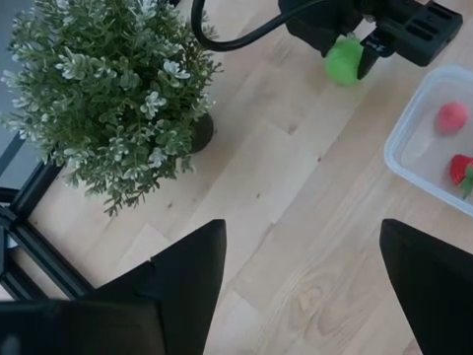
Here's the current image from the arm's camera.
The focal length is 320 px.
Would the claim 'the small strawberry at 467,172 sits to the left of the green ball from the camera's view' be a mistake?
yes
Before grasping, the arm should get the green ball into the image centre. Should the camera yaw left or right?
right
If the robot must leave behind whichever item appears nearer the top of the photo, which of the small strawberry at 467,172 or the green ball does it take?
the small strawberry
